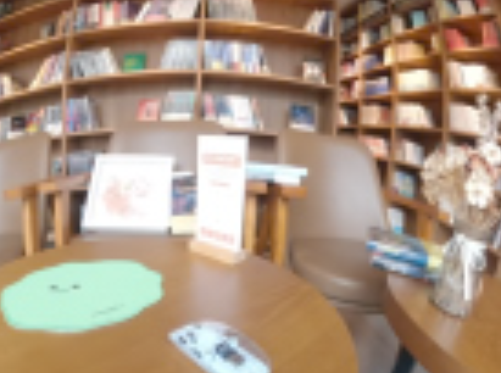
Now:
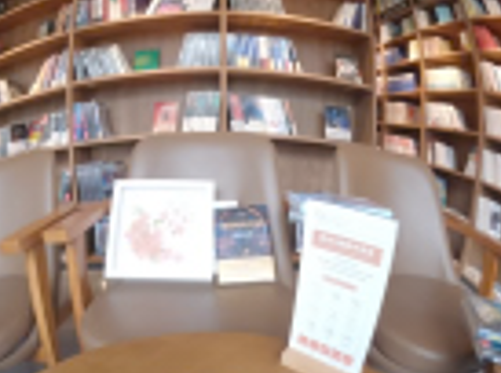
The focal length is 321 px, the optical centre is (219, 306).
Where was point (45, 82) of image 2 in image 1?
[44, 79]
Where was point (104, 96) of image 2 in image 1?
[95, 94]
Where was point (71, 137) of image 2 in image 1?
[64, 128]
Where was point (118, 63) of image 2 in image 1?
[109, 65]
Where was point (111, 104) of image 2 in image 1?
[101, 100]
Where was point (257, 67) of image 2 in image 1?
[230, 69]
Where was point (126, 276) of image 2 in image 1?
[99, 225]
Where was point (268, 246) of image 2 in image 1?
hidden
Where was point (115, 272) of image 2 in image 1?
[91, 222]
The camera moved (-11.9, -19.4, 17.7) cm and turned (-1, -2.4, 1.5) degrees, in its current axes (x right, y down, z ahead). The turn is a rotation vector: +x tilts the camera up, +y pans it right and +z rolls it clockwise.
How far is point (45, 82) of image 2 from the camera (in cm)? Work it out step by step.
In image 1: (44, 79)
Lens distortion: too large to triangulate
Depth ≈ 132.5 cm
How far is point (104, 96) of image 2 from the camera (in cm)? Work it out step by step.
In image 1: (95, 94)
Lens distortion: too large to triangulate
Depth ≈ 164.1 cm
